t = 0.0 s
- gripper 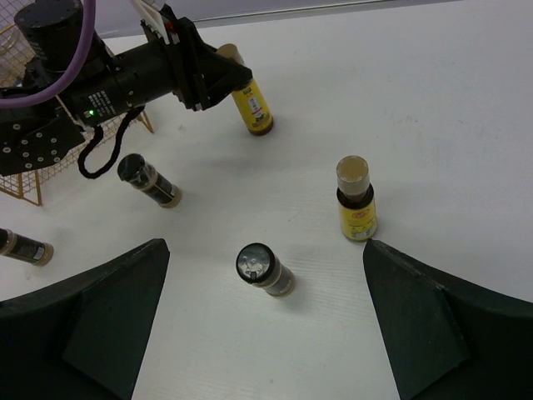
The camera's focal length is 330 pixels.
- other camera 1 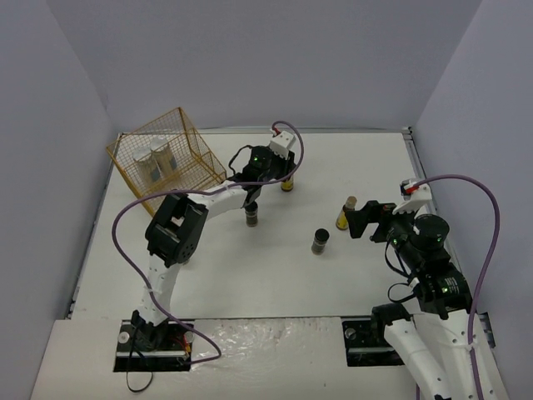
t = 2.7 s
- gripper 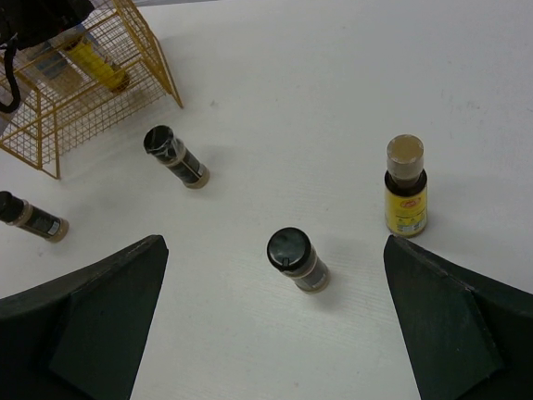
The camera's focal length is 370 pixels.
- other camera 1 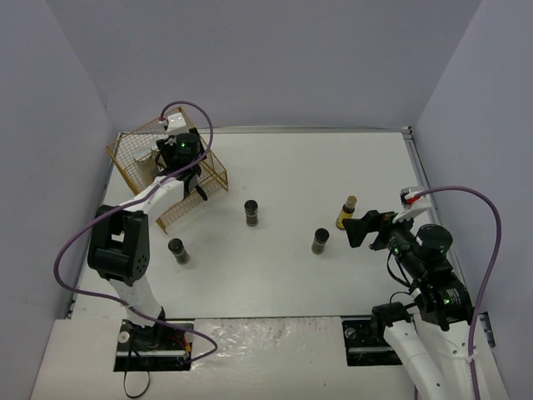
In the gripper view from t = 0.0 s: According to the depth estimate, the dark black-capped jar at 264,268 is 32 centimetres from the camera.
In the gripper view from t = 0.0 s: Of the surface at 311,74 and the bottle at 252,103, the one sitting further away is the surface at 311,74.
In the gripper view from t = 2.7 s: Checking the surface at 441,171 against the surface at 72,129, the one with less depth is the surface at 441,171.
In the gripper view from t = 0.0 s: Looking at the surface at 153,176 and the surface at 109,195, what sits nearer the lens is the surface at 153,176.
